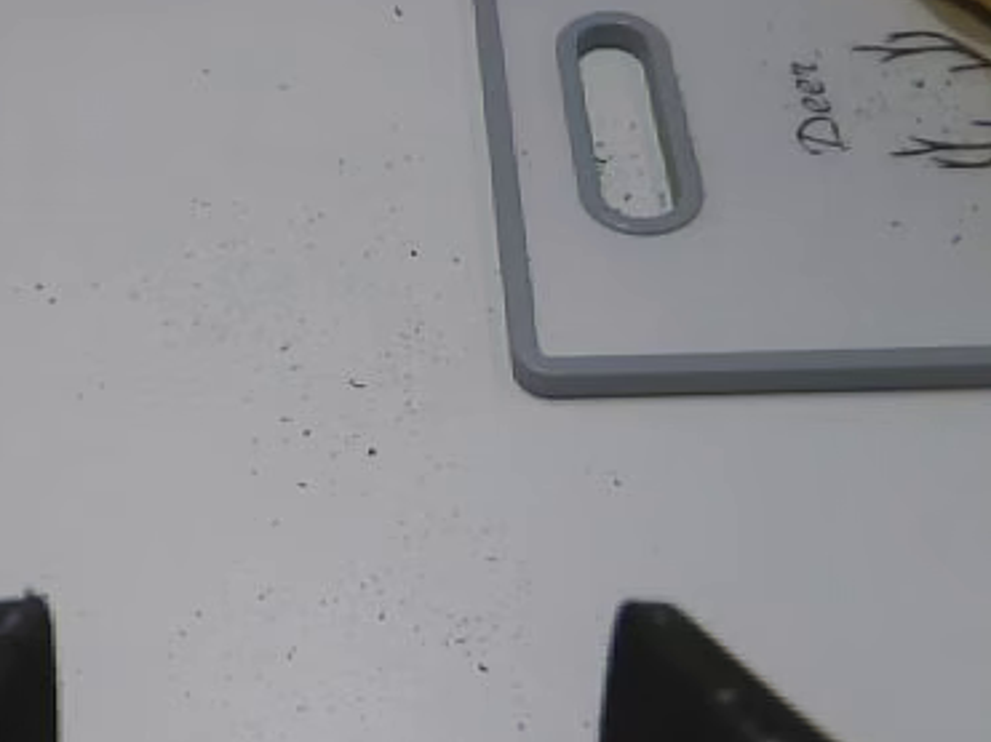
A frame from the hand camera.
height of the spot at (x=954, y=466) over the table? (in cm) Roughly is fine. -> It's 0 centimetres up.
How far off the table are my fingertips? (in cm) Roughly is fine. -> The drop is 21 centimetres.
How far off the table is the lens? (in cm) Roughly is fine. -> It's 33 centimetres up.
